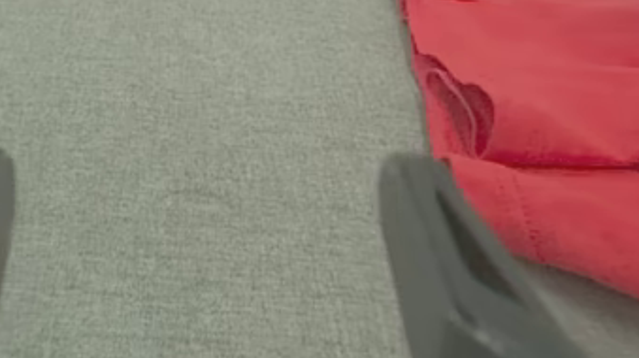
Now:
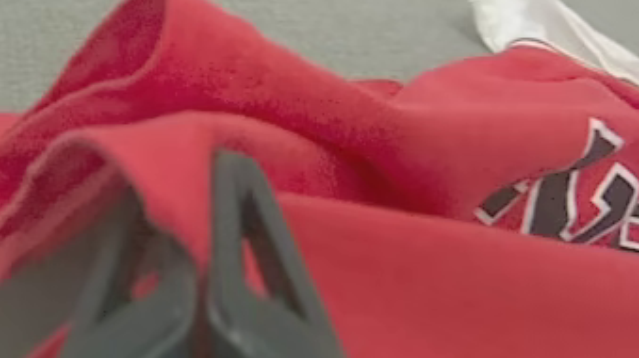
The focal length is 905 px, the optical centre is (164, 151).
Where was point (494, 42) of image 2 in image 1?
out of view
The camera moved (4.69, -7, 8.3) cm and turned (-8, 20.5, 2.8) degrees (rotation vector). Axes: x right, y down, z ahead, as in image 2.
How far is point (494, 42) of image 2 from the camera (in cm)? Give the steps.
Match in image 1: out of view, so can't triangulate
Depth by eye: about 40.5 cm
